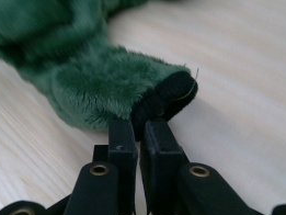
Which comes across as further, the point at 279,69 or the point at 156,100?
the point at 279,69

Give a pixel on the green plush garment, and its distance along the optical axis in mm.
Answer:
(99,87), 127 mm

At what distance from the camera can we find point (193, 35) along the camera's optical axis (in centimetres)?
19.8

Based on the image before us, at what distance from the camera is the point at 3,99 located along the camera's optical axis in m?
0.167

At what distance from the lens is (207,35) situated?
19.8 cm

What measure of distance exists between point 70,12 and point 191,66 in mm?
95

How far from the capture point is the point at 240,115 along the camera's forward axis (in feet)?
0.529

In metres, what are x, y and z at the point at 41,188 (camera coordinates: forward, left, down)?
(0.135, 0.061, 0.049)

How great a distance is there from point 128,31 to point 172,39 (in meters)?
0.037

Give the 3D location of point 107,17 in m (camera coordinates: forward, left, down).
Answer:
(0.209, 0.031, -0.079)

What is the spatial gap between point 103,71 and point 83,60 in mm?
27

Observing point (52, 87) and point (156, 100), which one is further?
point (52, 87)

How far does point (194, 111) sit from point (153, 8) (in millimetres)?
108

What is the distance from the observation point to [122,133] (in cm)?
8.6

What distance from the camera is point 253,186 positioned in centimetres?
13.9

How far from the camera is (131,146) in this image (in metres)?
0.077

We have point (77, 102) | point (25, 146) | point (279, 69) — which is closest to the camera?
point (77, 102)

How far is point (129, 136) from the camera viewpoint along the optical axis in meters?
0.084
